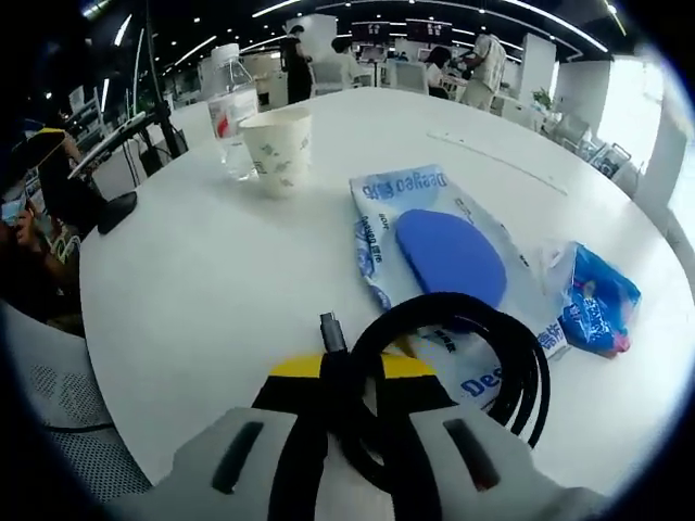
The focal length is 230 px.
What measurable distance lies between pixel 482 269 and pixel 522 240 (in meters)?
0.091

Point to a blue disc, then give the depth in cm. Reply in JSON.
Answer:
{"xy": [447, 252], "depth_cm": 15.8}

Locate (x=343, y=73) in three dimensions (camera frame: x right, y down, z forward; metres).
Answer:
(-0.084, -2.159, 2.068)

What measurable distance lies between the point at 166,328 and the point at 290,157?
0.595 ft

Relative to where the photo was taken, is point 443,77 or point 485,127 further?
point 443,77

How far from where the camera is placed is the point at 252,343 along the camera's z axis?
12.6 cm

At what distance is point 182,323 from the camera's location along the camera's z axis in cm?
13.1

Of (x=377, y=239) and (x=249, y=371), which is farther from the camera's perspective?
(x=377, y=239)

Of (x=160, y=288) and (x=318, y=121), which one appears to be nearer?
(x=160, y=288)

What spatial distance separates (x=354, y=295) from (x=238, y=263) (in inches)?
3.83

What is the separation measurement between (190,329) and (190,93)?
618.1 cm

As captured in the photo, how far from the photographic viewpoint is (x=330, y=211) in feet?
0.692

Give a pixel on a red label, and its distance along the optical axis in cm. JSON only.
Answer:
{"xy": [230, 114], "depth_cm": 18.7}

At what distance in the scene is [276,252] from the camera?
17.7 cm

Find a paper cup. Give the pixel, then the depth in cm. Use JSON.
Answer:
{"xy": [277, 150], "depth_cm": 18.2}

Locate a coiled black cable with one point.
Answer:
(526,364)

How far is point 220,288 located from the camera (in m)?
0.153

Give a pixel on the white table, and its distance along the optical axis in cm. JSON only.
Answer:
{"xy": [196, 282], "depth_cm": 15.6}

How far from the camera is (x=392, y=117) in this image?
44.4 centimetres

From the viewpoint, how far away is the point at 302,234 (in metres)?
0.190

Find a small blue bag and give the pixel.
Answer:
[595, 309]

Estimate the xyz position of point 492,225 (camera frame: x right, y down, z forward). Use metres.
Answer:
(0.126, -0.028, 0.176)

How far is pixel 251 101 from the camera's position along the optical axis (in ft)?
0.644
